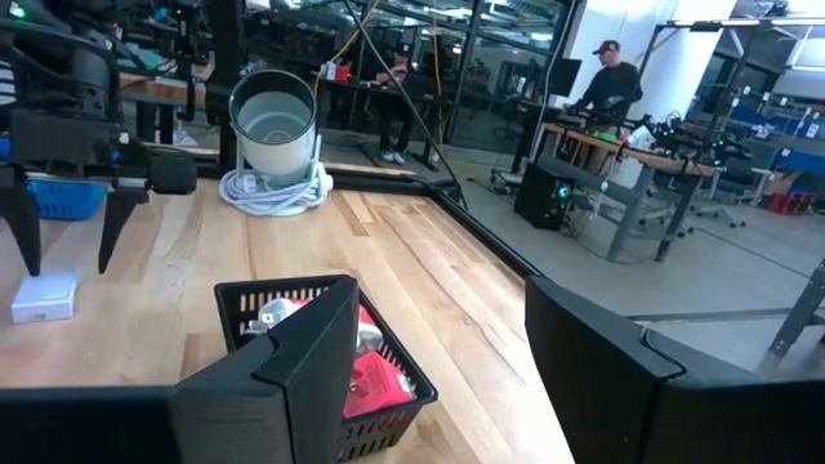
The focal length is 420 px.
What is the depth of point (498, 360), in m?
0.396
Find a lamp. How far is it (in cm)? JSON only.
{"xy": [285, 186], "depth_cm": 62.0}
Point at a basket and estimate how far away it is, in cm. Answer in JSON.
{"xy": [374, 431], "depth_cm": 25.4}
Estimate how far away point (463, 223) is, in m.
0.729
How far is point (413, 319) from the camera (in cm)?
43.1
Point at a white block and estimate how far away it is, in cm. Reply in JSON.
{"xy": [44, 300], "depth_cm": 32.0}
